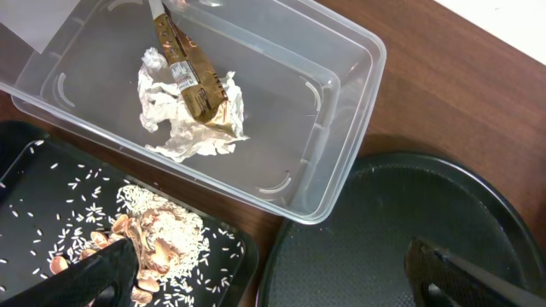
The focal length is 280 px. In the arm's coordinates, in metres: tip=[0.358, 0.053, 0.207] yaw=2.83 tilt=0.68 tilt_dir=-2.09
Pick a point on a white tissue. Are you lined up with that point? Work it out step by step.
White tissue: at (196, 139)
Going straight down, the gripper lands at: (238, 225)
Offset right in the picture ≈ -0.046 m
Offset up in the picture ≈ 0.081 m
Picture right, in the arm's axes = (cos(yaw), sin(yaw)) = (cos(2.83), sin(2.83)) = (-0.952, 0.307)
Picture up, in the arm's axes = (-sin(yaw), cos(yaw)) = (-0.307, -0.952)
Move = offset right · picture right + offset up · picture up = -0.046 · (-0.952, 0.307) + 0.081 · (-0.307, -0.952) = (0.019, -0.091) m
Target = tip + move = (0.358, 0.053) + (0.019, -0.091) = (0.377, -0.038) m
Length of the move = √(0.019² + (-0.091)²) = 0.093 m
Lined up (within 0.02 m)? 0.093 ≥ 0.02, so no
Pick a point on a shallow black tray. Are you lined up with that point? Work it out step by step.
Shallow black tray: at (414, 195)
Going straight down, the gripper lands at: (238, 225)
Offset right in the picture ≈ 0.217 m
Offset up in the picture ≈ 0.037 m
Picture right, in the arm's axes = (cos(yaw), sin(yaw)) = (cos(2.83), sin(2.83)) = (-0.952, 0.307)
Picture up, in the arm's axes = (-sin(yaw), cos(yaw)) = (-0.307, -0.952)
Move = offset right · picture right + offset up · picture up = 0.217 · (-0.952, 0.307) + 0.037 · (-0.307, -0.952) = (-0.218, 0.031) m
Target = tip + move = (0.358, 0.053) + (-0.218, 0.031) = (0.140, 0.084) m
Length of the move = √((-0.218)² + 0.031²) = 0.220 m
Lined up (within 0.02 m)? 0.220 ≥ 0.02, so no
